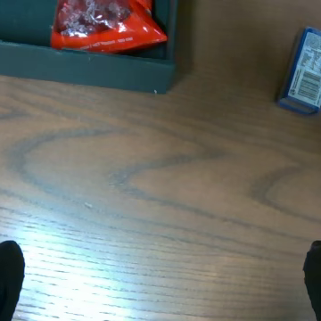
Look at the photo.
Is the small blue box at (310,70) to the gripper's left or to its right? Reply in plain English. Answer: Aligning the TCP with the small blue box at (310,70) requires a shift to the right.
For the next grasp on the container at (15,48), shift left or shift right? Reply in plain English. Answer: To bring the tool in line with the container at (15,48), nudge it left.
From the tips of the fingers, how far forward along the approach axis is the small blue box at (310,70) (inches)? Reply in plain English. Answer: For the fingertips to be even with the small blue box at (310,70), the arm must advance 8.5 in.
